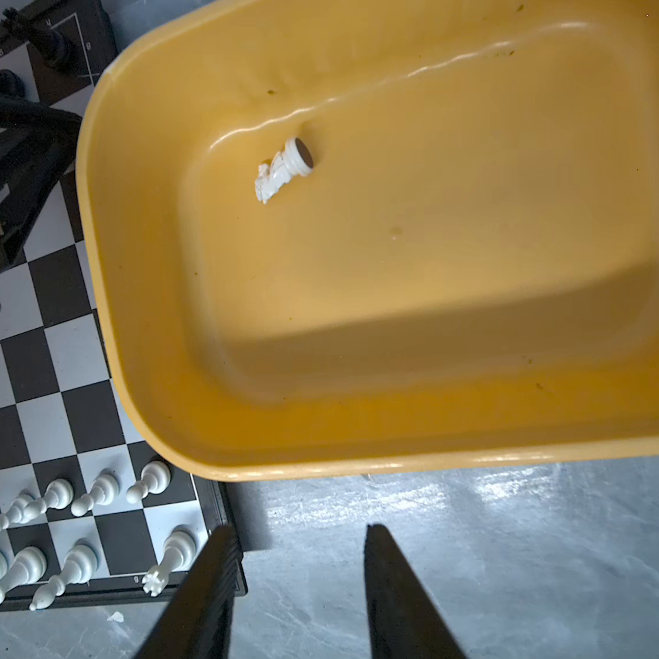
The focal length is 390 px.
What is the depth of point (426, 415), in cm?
16.2
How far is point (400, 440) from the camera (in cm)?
14.5
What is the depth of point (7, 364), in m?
0.239
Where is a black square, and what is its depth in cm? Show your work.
Location: (91, 405)
Endpoints: (85, 385), (100, 447)
Size in the image = √((100 - 85)² + (447 - 385)²) = 64 px
Actual size ≈ 3.4 cm
Depth = focal length × actual size / size in the image = 390 × 3.4 / 64 = 20.7 cm
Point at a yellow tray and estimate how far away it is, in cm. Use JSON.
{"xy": [563, 259], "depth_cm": 17.2}
